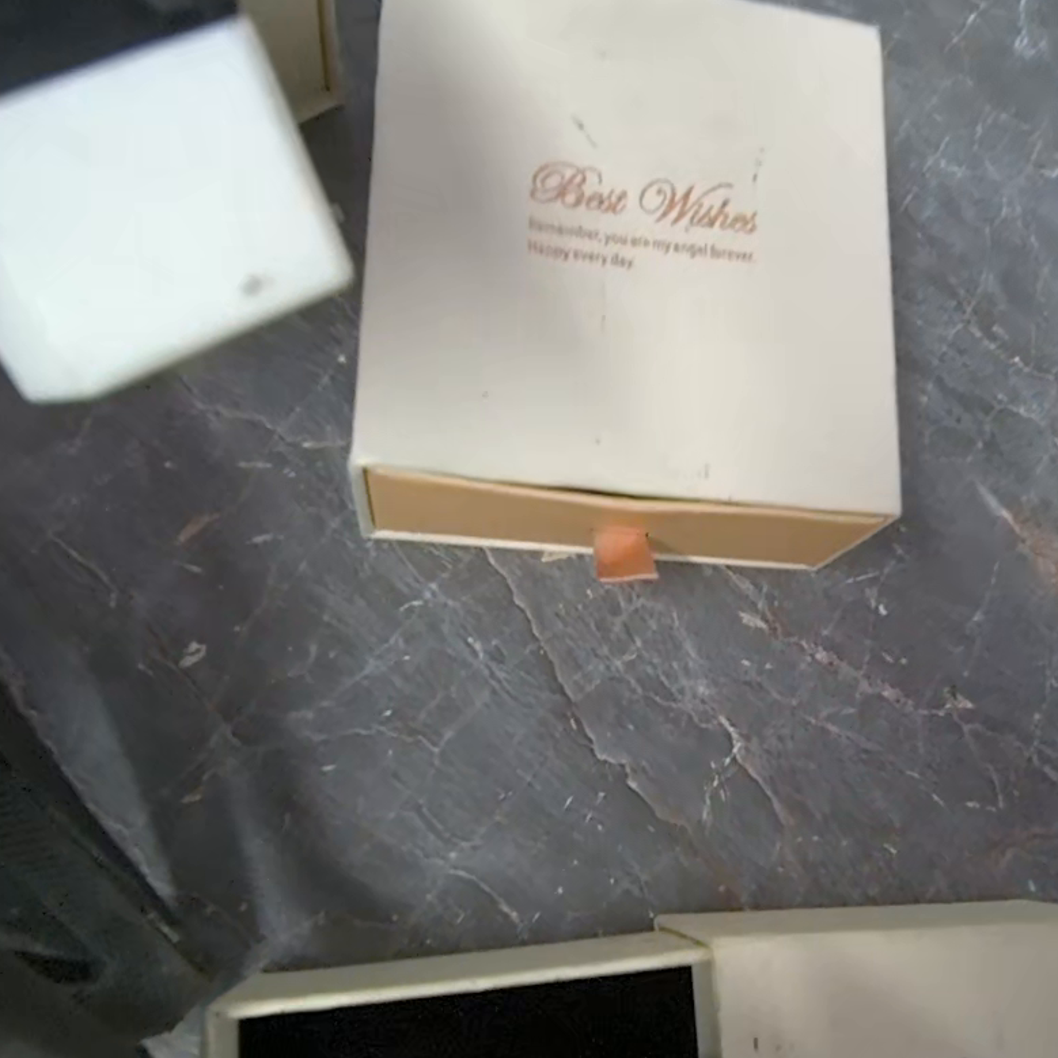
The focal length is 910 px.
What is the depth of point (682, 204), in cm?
15.9
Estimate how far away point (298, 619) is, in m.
0.167
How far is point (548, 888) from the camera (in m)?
0.168
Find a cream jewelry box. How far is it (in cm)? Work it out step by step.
Location: (624, 342)
Edge pixels: (367, 232), (889, 269)
Apparent span = sqrt((889 - 367)^2 + (269 - 232)^2) = 523 px
Real span ≈ 9.1 cm
Distance = focal length * real span / apparent span = 910 * 9.1 / 523 = 15.8 cm
